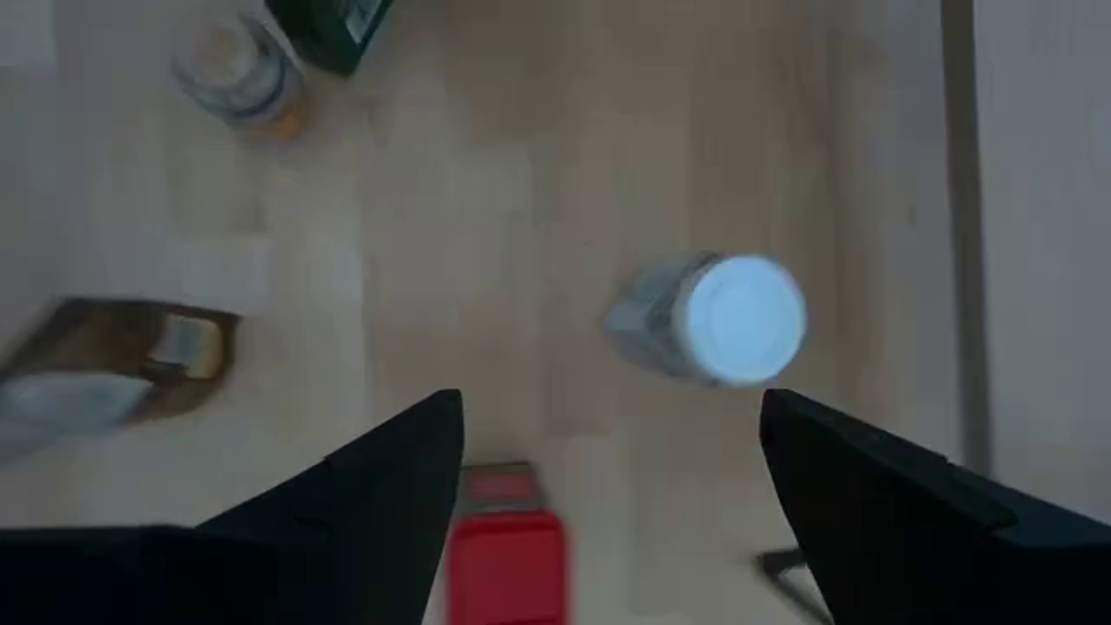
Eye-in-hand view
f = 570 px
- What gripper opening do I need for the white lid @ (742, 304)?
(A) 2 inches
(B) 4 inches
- (A) 2 inches
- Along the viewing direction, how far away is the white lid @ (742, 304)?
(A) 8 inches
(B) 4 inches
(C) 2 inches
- (A) 8 inches
